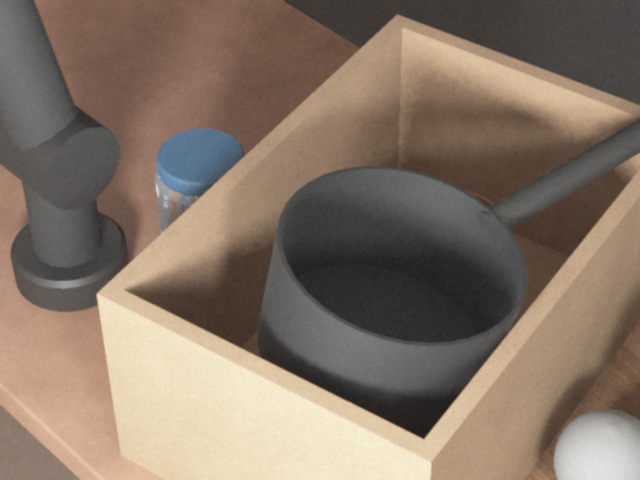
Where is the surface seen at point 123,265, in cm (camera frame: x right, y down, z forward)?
(-15.9, 2.1, 130.3)

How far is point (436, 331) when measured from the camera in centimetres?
114.3

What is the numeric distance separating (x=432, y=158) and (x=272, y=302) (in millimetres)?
342

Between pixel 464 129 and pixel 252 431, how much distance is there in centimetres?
37.1

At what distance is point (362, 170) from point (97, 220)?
0.268 metres

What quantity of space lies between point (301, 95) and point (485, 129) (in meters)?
0.252

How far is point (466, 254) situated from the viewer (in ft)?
3.739

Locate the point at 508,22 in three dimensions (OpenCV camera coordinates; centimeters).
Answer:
(19.4, -22.4, 165.6)

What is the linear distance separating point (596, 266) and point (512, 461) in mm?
148

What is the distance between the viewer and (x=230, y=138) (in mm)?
1244

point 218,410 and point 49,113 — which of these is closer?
point 218,410

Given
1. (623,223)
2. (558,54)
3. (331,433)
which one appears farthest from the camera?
(558,54)

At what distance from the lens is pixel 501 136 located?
129.7cm

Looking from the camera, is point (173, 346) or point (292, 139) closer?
point (173, 346)

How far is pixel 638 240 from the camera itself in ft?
3.882

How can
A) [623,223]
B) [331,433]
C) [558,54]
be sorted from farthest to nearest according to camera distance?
[558,54] → [623,223] → [331,433]

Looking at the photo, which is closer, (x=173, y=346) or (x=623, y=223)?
(x=173, y=346)

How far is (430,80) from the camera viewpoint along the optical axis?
130.6cm

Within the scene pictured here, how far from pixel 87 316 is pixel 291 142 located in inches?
9.17

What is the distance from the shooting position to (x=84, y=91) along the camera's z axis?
150.7 centimetres

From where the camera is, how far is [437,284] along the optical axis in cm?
117.1

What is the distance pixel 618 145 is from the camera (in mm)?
1157

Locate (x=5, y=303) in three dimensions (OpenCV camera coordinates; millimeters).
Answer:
(-256, 52, 1306)
